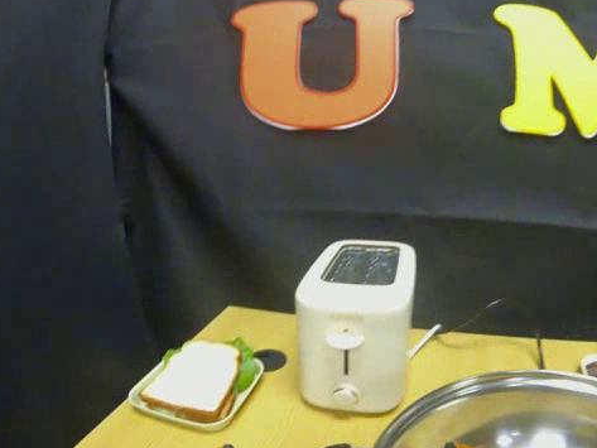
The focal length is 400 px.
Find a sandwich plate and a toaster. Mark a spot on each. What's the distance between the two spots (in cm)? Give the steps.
Sandwich plate: at (206, 422), depth: about 37.8 cm
Toaster: at (355, 327), depth: about 38.5 cm
Gap in the image plane: about 19.2 cm
Depth gap = 38.5 - 37.8 = 0.7 cm
Total distance = sqrt(gap in the image plane^2 + depth gap^2) = sqrt(19.2^2 + 0.7^2) = 19.2 cm
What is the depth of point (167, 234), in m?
0.69
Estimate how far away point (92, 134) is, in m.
0.55
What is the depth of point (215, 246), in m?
0.71
